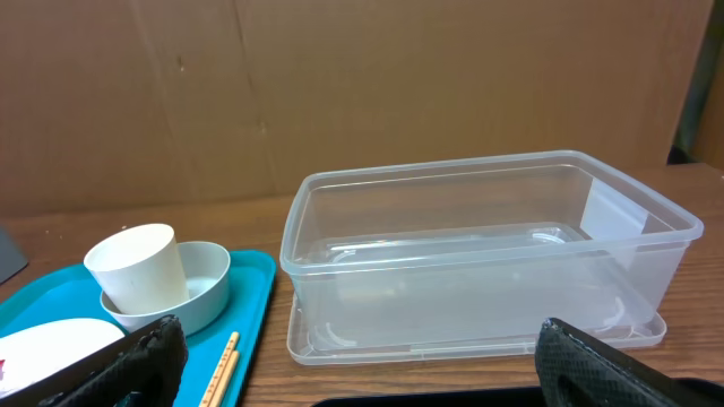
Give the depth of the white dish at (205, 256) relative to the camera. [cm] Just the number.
41.8
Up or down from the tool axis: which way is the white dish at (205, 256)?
down
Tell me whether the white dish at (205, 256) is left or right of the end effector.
left
